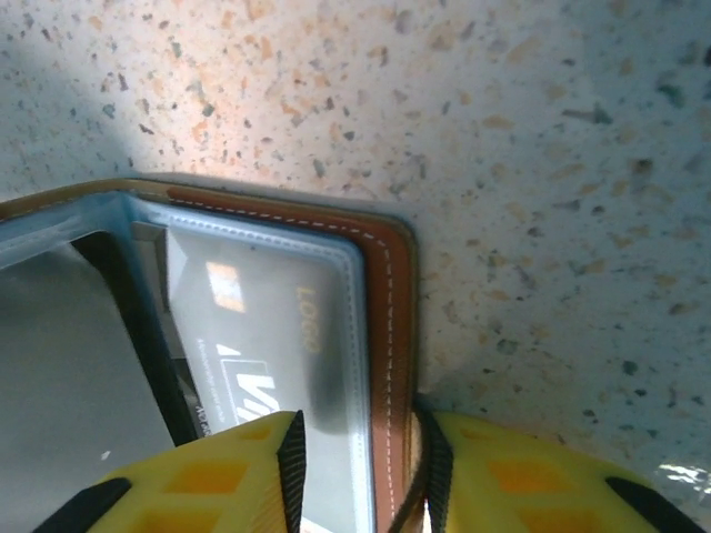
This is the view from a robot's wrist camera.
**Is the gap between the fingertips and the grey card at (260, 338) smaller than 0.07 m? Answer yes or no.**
yes

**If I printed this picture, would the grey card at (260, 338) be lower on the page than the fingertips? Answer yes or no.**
no

